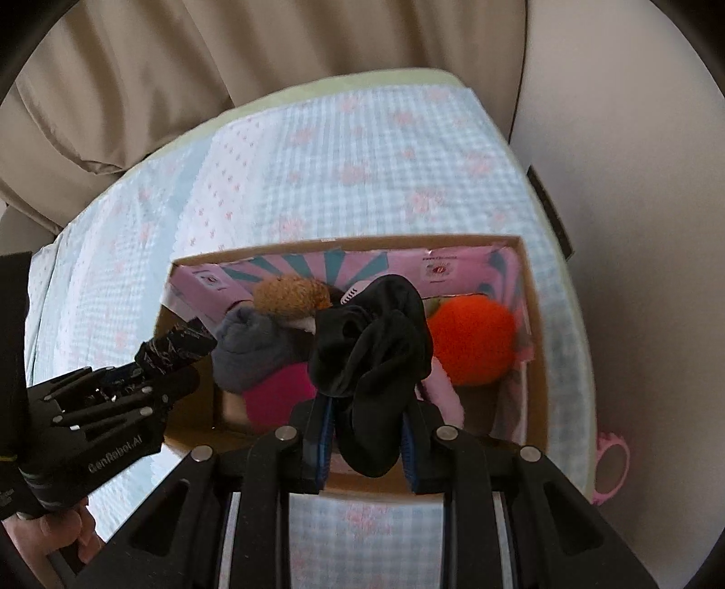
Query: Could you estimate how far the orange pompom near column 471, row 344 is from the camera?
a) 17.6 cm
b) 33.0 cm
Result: a)
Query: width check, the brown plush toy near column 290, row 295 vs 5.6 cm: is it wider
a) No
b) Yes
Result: a)
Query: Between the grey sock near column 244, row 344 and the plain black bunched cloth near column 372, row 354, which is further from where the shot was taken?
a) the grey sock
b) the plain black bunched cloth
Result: a)
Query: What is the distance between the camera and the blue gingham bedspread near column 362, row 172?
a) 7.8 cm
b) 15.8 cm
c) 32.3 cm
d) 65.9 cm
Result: c)
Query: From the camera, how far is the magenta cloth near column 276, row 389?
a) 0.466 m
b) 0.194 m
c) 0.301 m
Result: b)
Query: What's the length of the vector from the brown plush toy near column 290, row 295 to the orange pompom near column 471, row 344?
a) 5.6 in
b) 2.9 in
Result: a)
